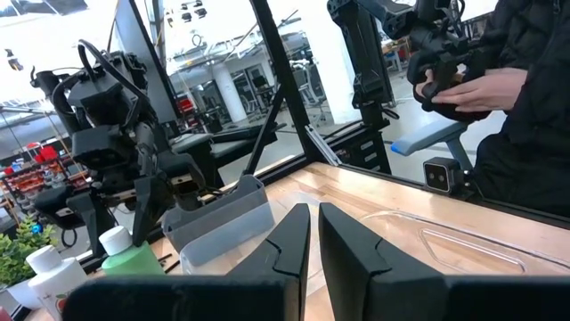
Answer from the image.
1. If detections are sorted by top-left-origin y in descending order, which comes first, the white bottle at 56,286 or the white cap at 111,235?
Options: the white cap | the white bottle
the white bottle
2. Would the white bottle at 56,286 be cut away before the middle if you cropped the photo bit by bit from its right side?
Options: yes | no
no
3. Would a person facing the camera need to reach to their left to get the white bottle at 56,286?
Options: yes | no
no
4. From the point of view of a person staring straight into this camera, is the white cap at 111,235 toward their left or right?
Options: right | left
right
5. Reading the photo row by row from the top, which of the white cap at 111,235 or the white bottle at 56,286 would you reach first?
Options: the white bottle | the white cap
the white cap
